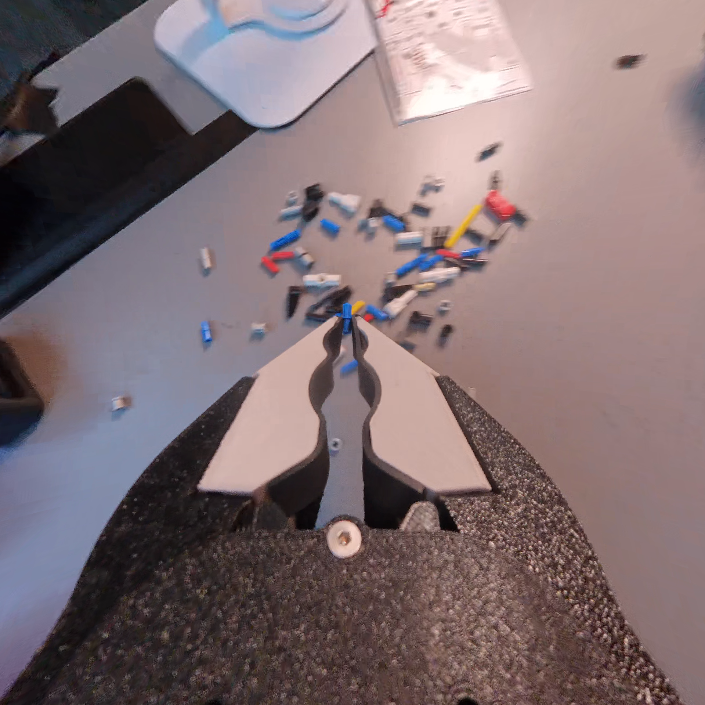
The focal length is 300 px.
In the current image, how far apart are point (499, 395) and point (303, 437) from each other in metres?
0.161

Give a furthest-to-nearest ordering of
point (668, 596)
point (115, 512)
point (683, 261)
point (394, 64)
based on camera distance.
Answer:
point (394, 64) → point (683, 261) → point (668, 596) → point (115, 512)

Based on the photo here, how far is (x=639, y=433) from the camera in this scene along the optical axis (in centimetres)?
18.5

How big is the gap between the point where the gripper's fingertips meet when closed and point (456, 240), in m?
0.113

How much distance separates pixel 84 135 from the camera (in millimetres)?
246

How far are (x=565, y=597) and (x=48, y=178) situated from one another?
38.7 cm

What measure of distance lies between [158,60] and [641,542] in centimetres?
50.4

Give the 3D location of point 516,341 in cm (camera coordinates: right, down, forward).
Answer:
(11.0, -0.8, 19.9)

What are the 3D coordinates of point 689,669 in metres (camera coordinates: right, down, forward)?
(0.185, 0.174, 0.163)

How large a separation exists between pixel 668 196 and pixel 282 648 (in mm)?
325

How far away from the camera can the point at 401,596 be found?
45mm

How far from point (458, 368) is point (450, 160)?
6.26 inches

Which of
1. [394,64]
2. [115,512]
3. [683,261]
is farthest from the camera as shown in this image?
[394,64]

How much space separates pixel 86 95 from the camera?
9.96 inches

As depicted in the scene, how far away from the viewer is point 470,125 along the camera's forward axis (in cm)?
22.9

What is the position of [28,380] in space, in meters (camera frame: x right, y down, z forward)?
(-0.227, 0.019, 0.207)

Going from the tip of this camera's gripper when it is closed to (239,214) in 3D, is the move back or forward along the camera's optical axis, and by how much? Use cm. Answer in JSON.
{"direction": "forward", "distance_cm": 7.4}

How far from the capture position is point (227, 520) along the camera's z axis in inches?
2.30

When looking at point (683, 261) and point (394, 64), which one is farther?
point (394, 64)

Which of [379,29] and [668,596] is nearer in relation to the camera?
[668,596]

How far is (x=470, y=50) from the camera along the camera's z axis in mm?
237

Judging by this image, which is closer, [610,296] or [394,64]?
[610,296]

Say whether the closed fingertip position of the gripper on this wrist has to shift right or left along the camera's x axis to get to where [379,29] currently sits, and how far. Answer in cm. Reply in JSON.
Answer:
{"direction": "right", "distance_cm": 2.2}

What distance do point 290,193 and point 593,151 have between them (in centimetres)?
22.7

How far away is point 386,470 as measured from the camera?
0.069m

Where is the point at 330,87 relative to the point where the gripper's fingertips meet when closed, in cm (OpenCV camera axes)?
(-1.8, -19.9, 8.6)

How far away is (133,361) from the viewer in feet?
0.690
